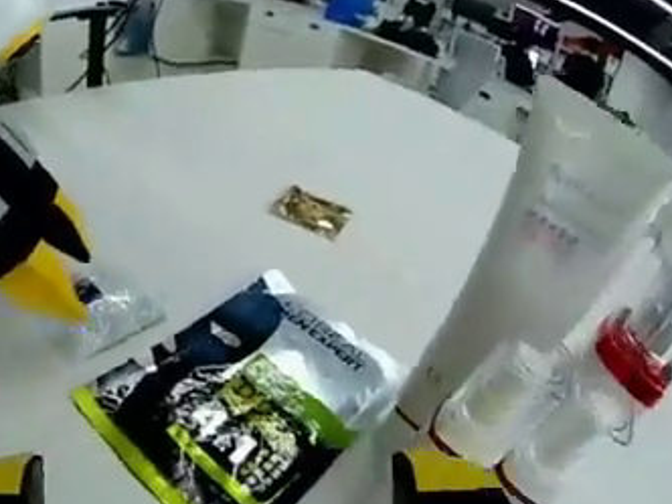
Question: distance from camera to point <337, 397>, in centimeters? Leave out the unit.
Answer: 22.7

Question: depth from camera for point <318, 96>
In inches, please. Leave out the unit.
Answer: 30.2

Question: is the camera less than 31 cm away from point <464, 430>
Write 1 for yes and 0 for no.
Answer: 1

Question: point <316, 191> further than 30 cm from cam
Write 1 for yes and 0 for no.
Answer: 1

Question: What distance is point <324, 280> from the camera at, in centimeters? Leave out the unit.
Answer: 31.7

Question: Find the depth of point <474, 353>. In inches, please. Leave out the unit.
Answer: 6.3

